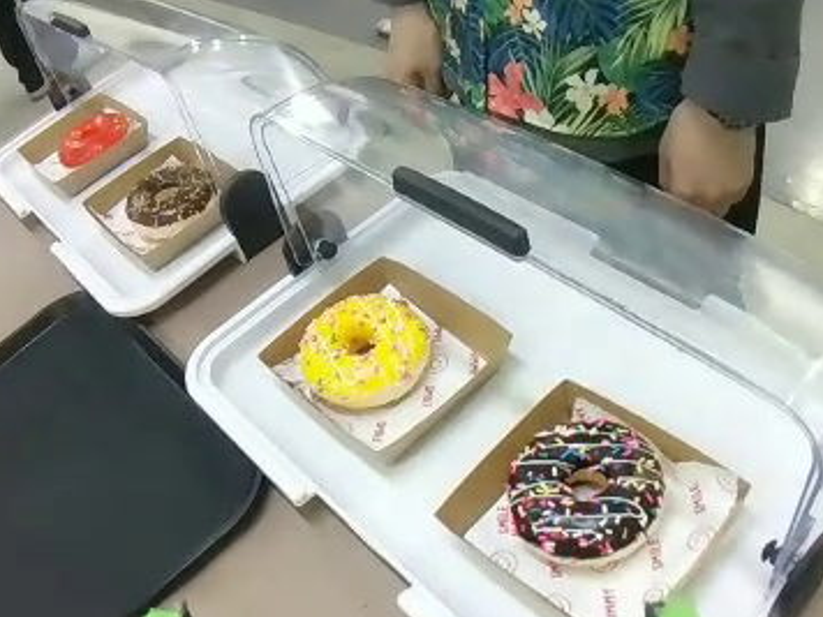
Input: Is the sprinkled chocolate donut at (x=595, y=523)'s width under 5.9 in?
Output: yes
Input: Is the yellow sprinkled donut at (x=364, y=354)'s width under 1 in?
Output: no
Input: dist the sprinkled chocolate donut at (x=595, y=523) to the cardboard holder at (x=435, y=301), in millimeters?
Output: The distance is about 213 mm.
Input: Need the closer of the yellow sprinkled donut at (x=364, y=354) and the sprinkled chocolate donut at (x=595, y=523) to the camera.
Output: Going with the sprinkled chocolate donut.
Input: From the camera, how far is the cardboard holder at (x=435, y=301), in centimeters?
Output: Looks like 59.0 cm.
